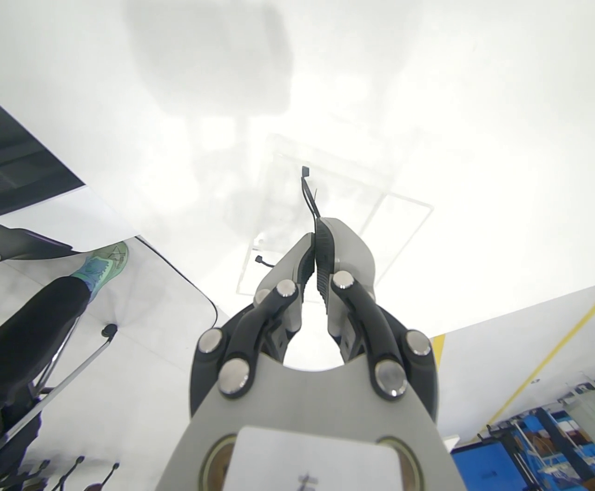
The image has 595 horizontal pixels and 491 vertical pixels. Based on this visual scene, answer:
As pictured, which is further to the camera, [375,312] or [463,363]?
[463,363]

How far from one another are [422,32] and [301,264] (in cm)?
13.4

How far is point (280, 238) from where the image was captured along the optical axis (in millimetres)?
169

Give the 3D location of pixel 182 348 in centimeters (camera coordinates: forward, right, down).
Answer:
(133.6, -85.5, 76.7)

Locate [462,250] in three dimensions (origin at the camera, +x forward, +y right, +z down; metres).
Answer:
(0.205, 0.147, 0.021)

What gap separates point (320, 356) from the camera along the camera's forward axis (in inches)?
11.15

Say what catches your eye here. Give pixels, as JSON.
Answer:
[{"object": "clear flat plate", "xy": [358, 186]}, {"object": "black zip tie", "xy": [307, 196]}]

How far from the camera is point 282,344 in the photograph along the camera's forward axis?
82 millimetres

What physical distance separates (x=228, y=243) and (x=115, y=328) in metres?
1.522

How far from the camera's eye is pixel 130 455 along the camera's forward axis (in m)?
2.143

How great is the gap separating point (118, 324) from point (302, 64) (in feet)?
5.286

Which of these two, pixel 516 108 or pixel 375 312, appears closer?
pixel 375 312

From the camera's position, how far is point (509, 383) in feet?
8.826

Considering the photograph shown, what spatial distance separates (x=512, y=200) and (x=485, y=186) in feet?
0.115

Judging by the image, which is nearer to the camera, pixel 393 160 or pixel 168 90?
pixel 168 90

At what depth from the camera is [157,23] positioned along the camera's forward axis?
3.69 inches

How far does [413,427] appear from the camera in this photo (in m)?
0.047

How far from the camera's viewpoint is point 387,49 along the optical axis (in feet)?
0.360
